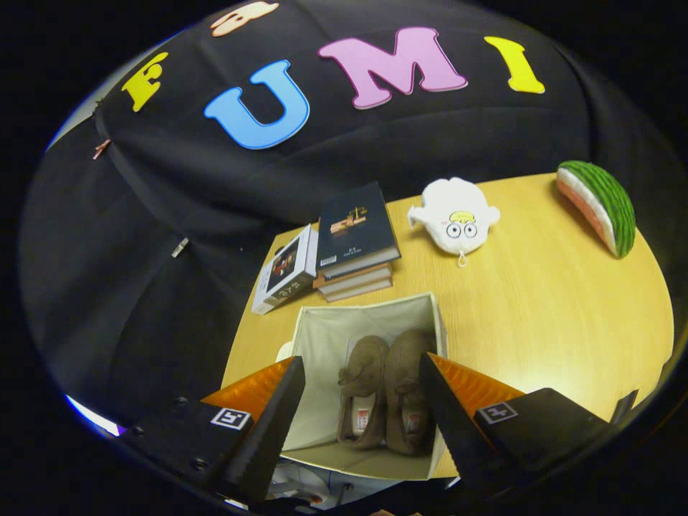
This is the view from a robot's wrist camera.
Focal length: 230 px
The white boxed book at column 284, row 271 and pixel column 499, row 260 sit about 50.4 cm from each other.
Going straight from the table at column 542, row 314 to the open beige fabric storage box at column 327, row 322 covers 38.2 cm.
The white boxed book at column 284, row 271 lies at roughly 58.1 cm from the camera.
